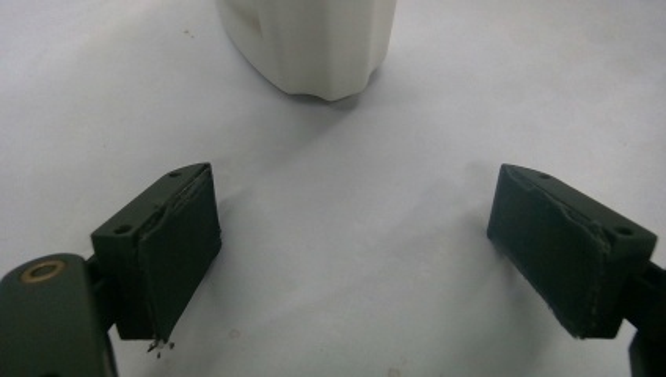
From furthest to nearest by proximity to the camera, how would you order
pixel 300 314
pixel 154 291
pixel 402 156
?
pixel 402 156 → pixel 300 314 → pixel 154 291

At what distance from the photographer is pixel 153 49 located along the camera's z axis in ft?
0.431

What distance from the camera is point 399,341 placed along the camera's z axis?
3.62 inches

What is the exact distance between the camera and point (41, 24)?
0.135 m

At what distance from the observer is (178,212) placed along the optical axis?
7.2cm

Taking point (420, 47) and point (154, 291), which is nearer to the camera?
point (154, 291)

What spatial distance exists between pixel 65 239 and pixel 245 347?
0.210ft

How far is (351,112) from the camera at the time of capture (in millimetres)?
121

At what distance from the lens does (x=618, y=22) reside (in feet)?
0.466

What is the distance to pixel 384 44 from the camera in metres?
0.119

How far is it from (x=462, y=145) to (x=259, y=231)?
0.073 metres

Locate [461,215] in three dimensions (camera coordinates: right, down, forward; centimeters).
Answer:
(4.0, 0.9, 10.7)

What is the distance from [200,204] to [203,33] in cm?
8.7

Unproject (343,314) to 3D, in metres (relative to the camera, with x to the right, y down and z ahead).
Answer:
(0.003, 0.035, 0.094)

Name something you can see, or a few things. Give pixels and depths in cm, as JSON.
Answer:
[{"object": "white bottle", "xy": [314, 40], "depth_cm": 9.7}]

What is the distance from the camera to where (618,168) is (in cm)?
11.5

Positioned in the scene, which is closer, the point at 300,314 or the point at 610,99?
the point at 300,314
